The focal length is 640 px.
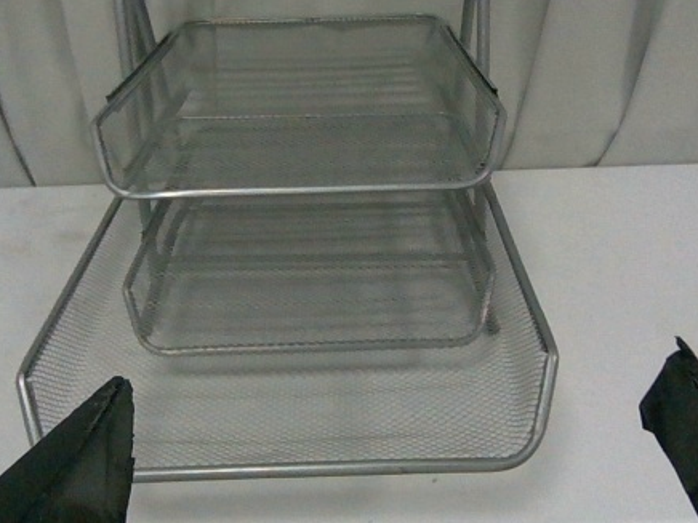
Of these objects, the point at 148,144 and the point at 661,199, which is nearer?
the point at 148,144

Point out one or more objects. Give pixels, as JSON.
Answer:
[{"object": "rack", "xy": [303, 247]}]

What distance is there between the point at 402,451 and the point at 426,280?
276mm

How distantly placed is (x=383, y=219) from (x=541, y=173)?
0.735ft

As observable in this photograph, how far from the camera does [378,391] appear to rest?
0.466 metres

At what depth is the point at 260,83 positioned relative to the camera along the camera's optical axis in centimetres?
67.8

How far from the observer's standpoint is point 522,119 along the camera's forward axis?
0.716 m

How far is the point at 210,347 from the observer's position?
450 millimetres

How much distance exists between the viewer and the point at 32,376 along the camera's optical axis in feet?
1.003

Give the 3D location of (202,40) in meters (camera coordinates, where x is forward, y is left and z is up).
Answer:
(0.644, 0.152, 0.229)

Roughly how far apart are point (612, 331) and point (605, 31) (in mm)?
326

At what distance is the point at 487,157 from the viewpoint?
38.6 centimetres

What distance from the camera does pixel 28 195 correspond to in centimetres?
72.4

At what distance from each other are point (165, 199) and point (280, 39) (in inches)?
13.06

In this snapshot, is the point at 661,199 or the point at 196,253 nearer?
the point at 196,253

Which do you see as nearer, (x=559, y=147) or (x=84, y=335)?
(x=84, y=335)

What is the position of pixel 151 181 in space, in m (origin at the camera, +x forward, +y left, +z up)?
(0.413, 0.131, 0.053)

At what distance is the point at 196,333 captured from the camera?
0.513m
